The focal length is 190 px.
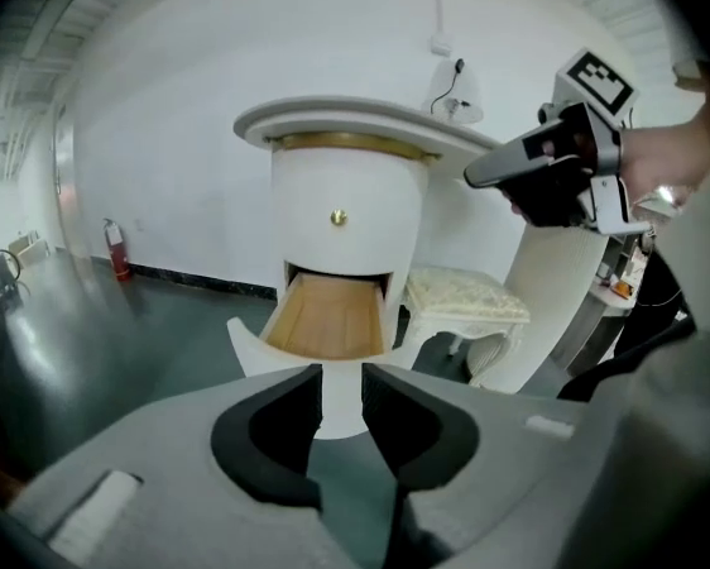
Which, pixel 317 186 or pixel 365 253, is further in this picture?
pixel 365 253

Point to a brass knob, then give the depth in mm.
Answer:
(339, 219), 311 mm

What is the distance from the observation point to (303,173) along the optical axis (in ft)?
0.963

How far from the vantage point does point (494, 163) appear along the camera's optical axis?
0.431 feet

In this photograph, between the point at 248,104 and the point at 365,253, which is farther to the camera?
the point at 248,104

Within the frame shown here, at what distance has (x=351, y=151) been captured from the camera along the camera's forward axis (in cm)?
26.6

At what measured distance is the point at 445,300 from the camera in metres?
0.449

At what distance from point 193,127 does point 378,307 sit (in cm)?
119.4

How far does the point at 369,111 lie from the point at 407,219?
0.730ft

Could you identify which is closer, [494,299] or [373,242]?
[373,242]

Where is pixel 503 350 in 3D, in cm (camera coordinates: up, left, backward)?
(-22.7, -49.4, -53.8)

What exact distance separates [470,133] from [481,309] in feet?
1.294

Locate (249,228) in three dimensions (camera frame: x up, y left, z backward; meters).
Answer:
(0.276, 0.523, -0.843)

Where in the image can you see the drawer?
(327,319)

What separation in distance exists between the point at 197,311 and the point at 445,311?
1.172 meters

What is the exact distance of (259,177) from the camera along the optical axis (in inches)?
28.67

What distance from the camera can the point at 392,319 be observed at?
53.7 centimetres

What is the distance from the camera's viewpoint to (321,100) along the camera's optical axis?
0.175 metres

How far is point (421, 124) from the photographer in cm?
21.0
